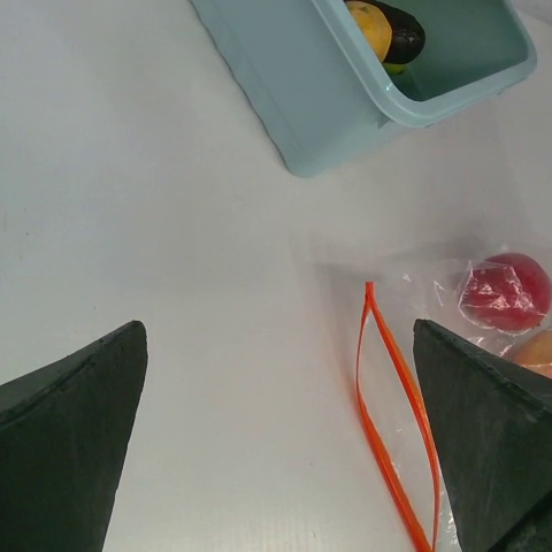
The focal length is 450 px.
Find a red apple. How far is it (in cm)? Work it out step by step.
Location: (508, 290)
Opposite edges: (468, 281), (550, 301)
Size in the image = √((550 - 468)² + (301 - 281)²) = 84 px
Physical size ≈ 8.0 cm
Depth = focal length × physical size / size in the image = 450 × 8.0 / 84 = 42.9 cm
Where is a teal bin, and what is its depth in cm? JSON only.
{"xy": [312, 77], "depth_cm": 31.4}
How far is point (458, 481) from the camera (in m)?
0.113
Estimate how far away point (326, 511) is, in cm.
33.2
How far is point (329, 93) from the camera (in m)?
0.308
